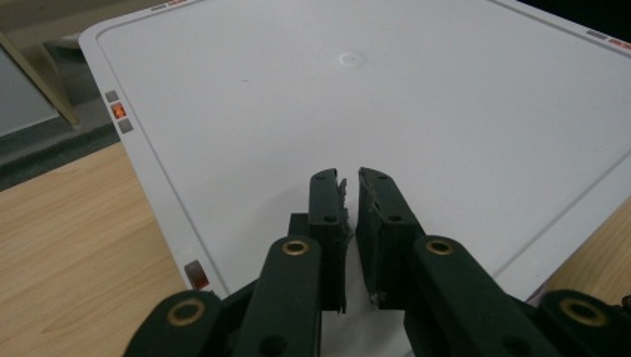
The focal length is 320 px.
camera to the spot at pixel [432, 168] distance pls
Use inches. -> 4.9 in
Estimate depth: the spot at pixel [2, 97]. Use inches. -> 44.0 in
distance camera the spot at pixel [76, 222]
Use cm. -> 31.4 cm
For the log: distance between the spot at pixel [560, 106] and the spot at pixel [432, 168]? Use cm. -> 7.6 cm
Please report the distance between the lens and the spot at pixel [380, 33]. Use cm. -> 19.0 cm
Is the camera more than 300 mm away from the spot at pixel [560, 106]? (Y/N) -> N
